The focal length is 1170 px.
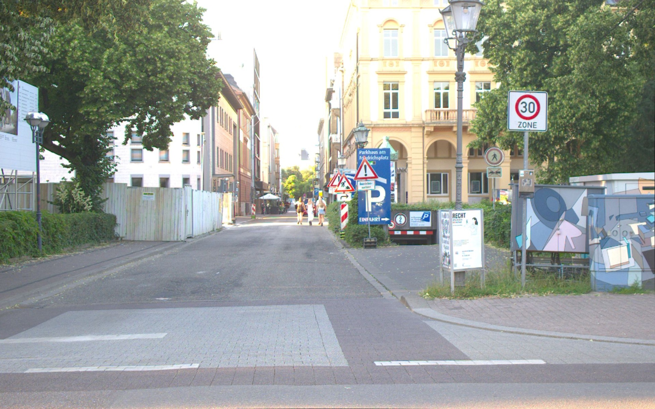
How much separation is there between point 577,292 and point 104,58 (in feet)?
81.1

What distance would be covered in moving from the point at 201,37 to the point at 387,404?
118ft

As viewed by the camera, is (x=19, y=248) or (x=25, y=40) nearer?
(x=25, y=40)

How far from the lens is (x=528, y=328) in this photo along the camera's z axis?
13.5 metres

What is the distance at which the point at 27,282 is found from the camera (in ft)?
70.2

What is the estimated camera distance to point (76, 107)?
1607 inches

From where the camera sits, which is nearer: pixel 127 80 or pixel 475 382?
pixel 475 382

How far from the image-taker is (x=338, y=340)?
12.3 metres

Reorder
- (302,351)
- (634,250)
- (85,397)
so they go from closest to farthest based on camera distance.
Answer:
(85,397) → (302,351) → (634,250)

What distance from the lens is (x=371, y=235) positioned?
39.1 meters

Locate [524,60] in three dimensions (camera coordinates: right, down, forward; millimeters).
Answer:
(8647, -6068, 50858)

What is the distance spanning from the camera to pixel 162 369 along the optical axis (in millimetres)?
10165

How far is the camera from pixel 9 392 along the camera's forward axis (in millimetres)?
9046

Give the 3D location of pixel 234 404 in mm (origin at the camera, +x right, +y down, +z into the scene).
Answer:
(-636, 1416, 8148)

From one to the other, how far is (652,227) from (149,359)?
8.84 m

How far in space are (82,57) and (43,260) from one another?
1100cm

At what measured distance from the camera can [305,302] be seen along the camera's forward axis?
56.8ft

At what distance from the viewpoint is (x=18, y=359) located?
36.6ft

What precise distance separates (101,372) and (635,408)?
14.8 feet

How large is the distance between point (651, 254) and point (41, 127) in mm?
23017

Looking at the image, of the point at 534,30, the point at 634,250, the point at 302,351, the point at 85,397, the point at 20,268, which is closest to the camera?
the point at 85,397

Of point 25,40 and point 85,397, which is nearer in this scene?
point 85,397

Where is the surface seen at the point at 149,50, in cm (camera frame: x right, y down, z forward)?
(-587, -496, 3908)
